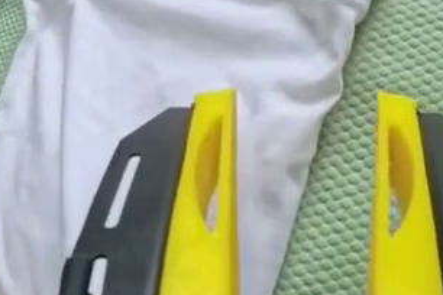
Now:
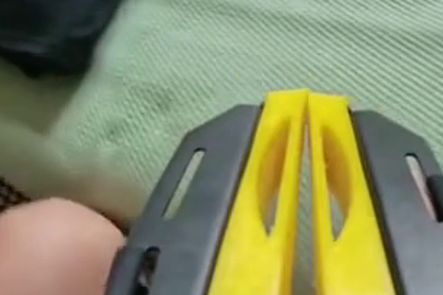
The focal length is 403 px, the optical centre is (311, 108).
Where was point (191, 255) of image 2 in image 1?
moved
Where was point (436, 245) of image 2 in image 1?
moved
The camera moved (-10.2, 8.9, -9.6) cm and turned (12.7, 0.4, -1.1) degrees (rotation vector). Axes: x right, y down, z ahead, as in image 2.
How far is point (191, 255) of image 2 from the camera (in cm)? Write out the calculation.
Match in image 1: it moved, so can't triangulate
Estimated depth ≈ 7.1 cm
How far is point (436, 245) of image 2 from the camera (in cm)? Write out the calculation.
Match in image 1: it moved, so can't triangulate
Estimated depth ≈ 7.2 cm
